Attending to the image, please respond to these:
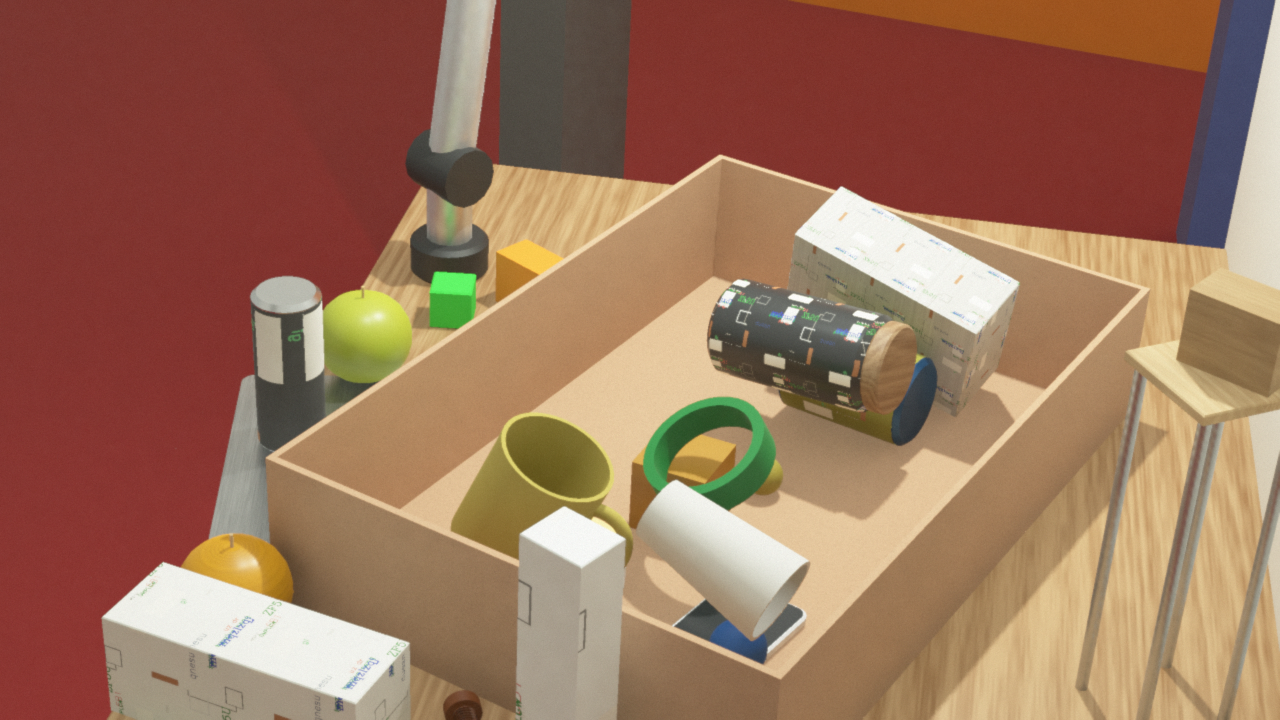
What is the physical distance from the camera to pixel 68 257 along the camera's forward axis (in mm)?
3598

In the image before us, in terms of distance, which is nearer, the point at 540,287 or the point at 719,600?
the point at 719,600

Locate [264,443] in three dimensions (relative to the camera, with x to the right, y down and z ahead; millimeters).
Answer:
(-291, 65, 1688)

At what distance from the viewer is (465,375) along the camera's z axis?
1.649 meters

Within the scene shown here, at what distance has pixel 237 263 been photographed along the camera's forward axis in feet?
11.831

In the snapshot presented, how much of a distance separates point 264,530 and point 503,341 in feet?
0.769

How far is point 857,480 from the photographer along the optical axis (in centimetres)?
169.0

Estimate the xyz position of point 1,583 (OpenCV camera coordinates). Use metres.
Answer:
(-0.832, 0.291, 2.836)

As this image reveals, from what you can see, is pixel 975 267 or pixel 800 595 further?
pixel 975 267

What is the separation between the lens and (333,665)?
1353 millimetres

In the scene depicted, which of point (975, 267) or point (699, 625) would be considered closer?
point (699, 625)

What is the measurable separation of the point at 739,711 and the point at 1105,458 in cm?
53.7

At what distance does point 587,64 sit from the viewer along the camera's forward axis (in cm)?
300.3

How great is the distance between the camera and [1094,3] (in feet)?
14.780

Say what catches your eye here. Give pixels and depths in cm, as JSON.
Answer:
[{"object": "cup", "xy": [723, 558], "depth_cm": 141.4}, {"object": "can", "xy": [287, 359], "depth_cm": 164.0}]

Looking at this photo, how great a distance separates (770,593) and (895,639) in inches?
4.35

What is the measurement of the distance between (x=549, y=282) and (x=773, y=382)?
194 millimetres

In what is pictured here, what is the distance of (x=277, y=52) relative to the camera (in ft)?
14.326
